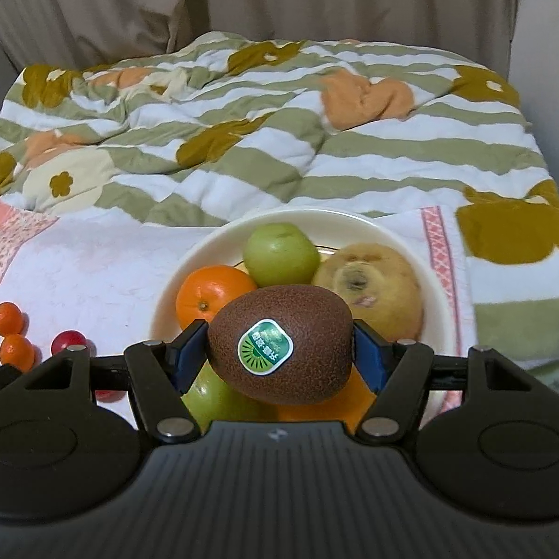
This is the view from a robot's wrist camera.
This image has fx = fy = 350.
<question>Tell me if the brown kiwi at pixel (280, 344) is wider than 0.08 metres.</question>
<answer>No</answer>
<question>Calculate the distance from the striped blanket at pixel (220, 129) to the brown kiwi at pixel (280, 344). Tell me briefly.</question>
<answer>About 0.665 metres, straight-line.</answer>
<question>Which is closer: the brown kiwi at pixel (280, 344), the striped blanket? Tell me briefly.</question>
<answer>Looks like the brown kiwi.</answer>
